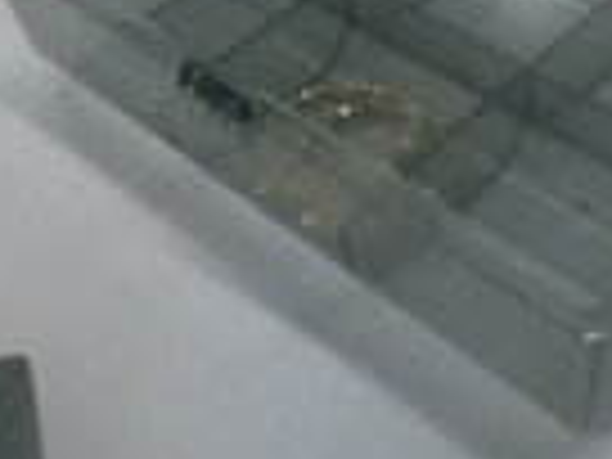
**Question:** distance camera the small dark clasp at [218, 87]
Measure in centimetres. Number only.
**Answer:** 20.3

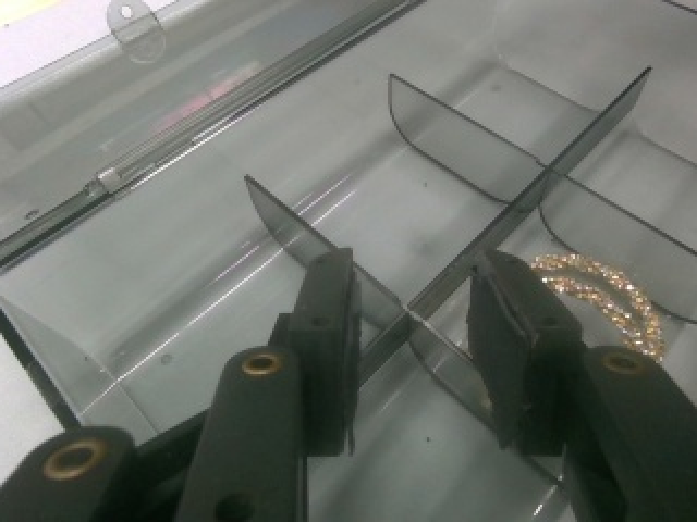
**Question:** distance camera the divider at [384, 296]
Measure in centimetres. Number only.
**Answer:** 11.1

